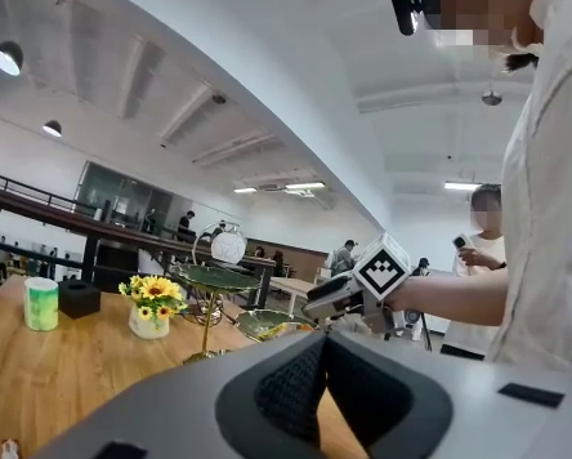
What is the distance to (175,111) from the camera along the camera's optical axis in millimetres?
3851

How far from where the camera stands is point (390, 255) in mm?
254

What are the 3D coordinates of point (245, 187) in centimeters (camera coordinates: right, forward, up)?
(-132.2, 629.5, 135.1)

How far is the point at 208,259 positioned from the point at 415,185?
4341 millimetres

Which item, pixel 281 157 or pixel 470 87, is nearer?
pixel 470 87

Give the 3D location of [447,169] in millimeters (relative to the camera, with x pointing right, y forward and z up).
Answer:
(3080, 2925, 1227)

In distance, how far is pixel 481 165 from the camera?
2.388 metres

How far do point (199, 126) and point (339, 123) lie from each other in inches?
141.95

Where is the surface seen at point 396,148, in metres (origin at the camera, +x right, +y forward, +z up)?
(1.970, 3.082, 1.519)

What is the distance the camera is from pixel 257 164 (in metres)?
5.407

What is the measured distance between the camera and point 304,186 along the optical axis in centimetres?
468.8

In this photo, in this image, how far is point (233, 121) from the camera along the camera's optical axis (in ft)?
12.826

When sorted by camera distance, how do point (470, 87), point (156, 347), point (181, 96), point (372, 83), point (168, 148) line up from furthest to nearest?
point (168, 148), point (181, 96), point (372, 83), point (470, 87), point (156, 347)

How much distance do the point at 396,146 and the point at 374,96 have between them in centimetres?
117.6

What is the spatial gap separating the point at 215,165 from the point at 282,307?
4835mm

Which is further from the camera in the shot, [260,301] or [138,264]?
[138,264]

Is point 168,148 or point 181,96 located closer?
point 181,96

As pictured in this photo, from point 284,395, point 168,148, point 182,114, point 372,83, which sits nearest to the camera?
point 284,395

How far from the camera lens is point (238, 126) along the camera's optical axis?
4.034 m

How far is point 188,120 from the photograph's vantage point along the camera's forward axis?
4.135 m

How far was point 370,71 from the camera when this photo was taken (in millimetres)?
1992

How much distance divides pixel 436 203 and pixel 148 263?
691.1cm

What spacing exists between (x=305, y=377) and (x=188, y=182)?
6.650m
